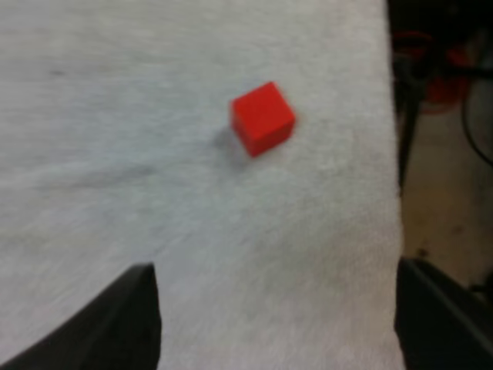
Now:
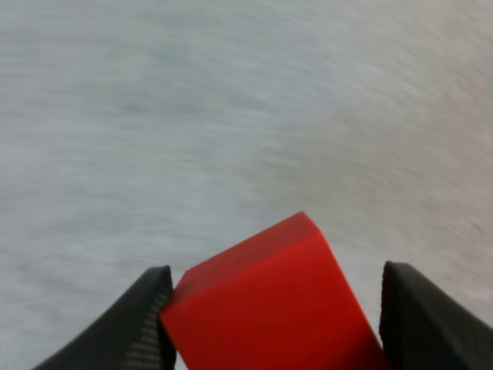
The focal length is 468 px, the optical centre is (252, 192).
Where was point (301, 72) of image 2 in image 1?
[159, 33]
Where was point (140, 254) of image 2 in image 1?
[48, 184]
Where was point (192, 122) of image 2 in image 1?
[78, 79]
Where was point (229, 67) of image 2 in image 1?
[102, 36]
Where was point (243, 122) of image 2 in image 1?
[119, 73]
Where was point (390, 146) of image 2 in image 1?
[235, 74]
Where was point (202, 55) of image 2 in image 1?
[79, 31]
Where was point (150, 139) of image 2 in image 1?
[45, 97]
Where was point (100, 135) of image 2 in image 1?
[3, 99]
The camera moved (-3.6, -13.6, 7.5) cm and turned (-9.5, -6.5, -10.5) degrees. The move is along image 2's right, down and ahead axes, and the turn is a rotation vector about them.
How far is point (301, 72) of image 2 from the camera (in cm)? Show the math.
Same point in image 1: (159, 33)
Lens distortion: small
Corrected for the turn = (159, 33) rotated by (9.5, 6.5, 10.5) degrees = (248, -67)
Parallax in y = -67 - 72 = -139 px
Pixels from centre = -67 - 192 = -259 px
Depth = (focal length * move down - pixels from centre * move ahead) / parallax = (468 * (-13.6) - (-259) * 7.5) / (-139) = (-6364.8 - (-1942.5)) / (-139) = -4422.3 / (-139) = 31.8 cm
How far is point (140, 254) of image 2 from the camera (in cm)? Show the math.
Same point in image 1: (48, 184)
Lens distortion: small
Corrected for the turn = (48, 184) rotated by (9.5, 6.5, 10.5) degrees = (116, 76)
Parallax in y = 76 - 254 = -178 px
Pixels from centre = 76 - 192 = -116 px
Depth = (focal length * move down - pixels from centre * move ahead) / parallax = (468 * (-13.6) - (-116) * 7.5) / (-178) = (-6364.8 - (-870)) / (-178) = -5494.8 / (-178) = 30.9 cm
